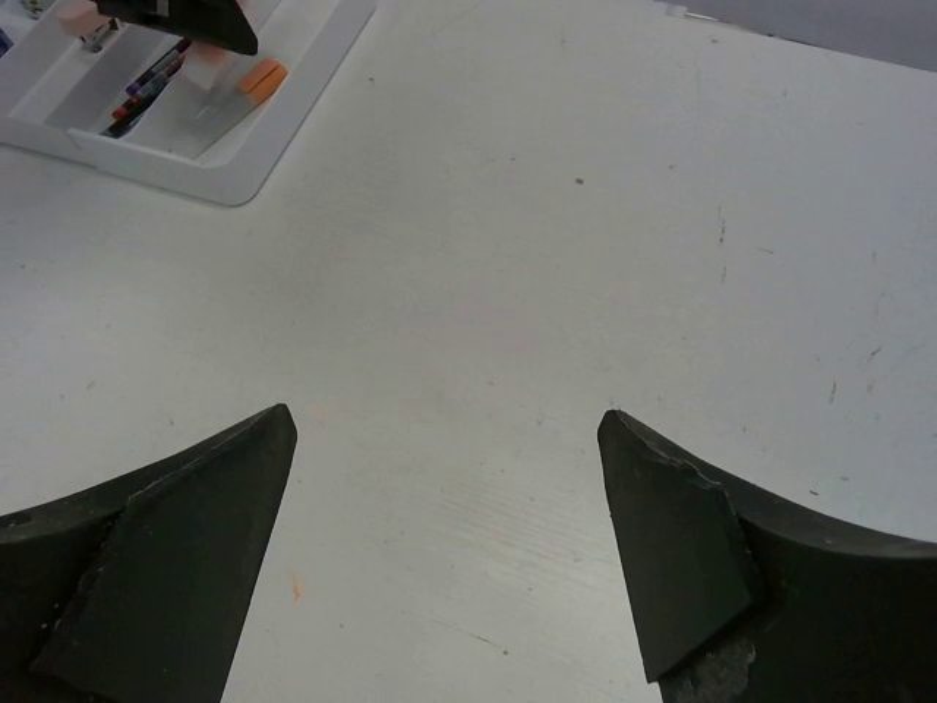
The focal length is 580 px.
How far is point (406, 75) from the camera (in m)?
0.495
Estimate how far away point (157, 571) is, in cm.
8.7
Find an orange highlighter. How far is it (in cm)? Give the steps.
Position in the image: (215, 120)
Opposite edges: (186, 146), (281, 65)
Size in the image = sqrt((281 - 186)^2 + (146 - 65)^2) = 125 px
Physical size: about 10.5 cm
Depth = focal length * physical size / size in the image = 580 * 10.5 / 125 = 48.7 cm
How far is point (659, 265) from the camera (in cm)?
40.3
